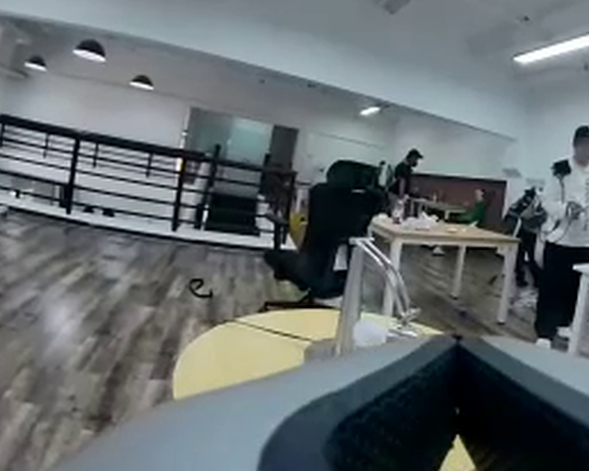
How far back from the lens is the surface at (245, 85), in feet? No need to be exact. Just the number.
19
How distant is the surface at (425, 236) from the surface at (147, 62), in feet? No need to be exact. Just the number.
19
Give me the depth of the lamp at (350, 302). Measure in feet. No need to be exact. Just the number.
2
